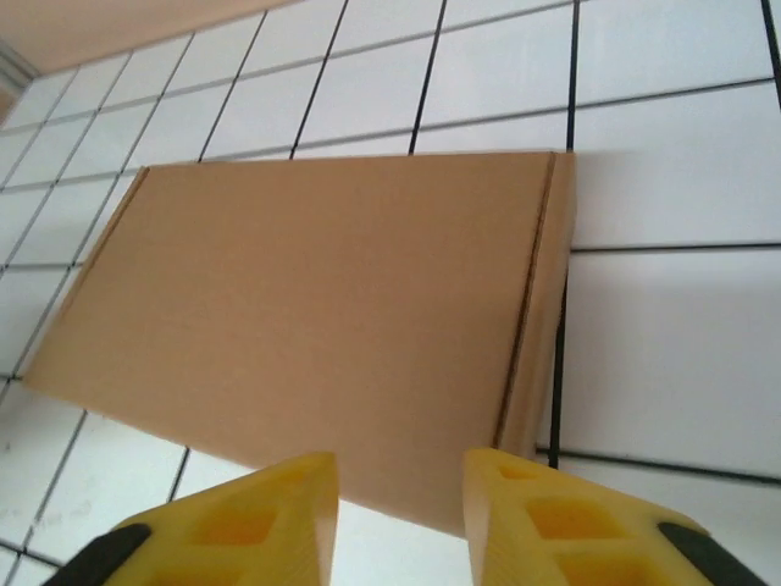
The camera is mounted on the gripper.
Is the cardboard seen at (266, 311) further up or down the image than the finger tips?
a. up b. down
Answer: a
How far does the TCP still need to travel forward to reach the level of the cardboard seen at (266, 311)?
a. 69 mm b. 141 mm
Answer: b
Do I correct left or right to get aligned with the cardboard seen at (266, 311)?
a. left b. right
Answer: a
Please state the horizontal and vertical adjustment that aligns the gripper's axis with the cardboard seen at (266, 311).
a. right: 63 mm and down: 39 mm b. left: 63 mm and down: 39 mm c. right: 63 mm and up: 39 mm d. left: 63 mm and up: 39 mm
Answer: b
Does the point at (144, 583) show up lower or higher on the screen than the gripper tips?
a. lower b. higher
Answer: a
